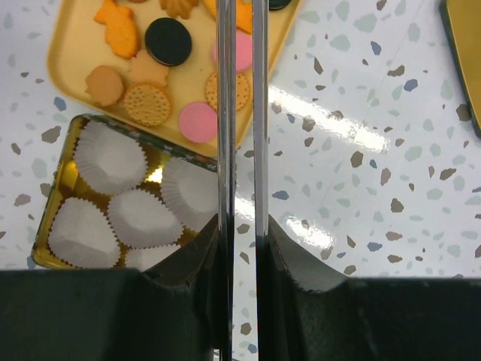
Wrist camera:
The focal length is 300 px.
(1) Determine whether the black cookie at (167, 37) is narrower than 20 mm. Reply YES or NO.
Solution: NO
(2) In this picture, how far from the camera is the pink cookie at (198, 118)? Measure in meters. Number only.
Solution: 0.321
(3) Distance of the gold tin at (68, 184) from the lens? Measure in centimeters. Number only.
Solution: 31.9
